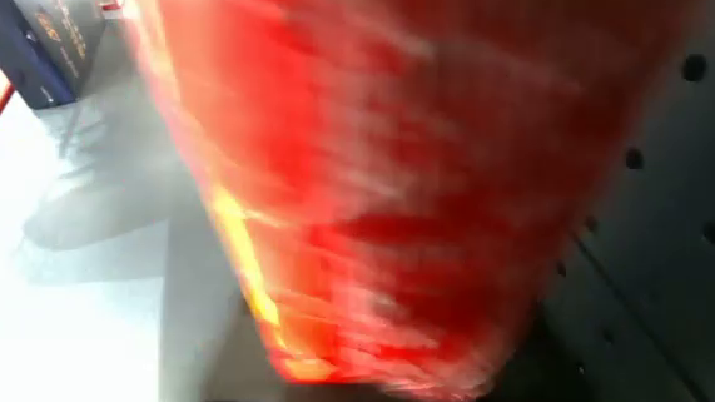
Q: The blue box at pixel (51, 35) — depth? Use a full sentence.
A: In this image, the depth of the blue box at pixel (51, 35) is roughly 28 centimeters.
Q: The point at (614, 190) — depth? Use a full sentence.
A: In this image, the depth of the point at (614, 190) is roughly 13 centimeters.
Q: The point at (94, 343) — depth? Use a full sentence.
A: In this image, the depth of the point at (94, 343) is roughly 17 centimeters.
Q: The point at (147, 187) — depth? Use a full sentence.
A: In this image, the depth of the point at (147, 187) is roughly 23 centimeters.
Q: The point at (73, 390) — depth? Use a full sentence.
A: In this image, the depth of the point at (73, 390) is roughly 16 centimeters.
Q: The point at (711, 60) — depth? Use a full sentence.
A: In this image, the depth of the point at (711, 60) is roughly 10 centimeters.
Q: Estimate how far from the lens the point at (680, 279) is. Use a full sentence.
A: The camera sees the point at (680, 279) at a depth of 11 centimeters.
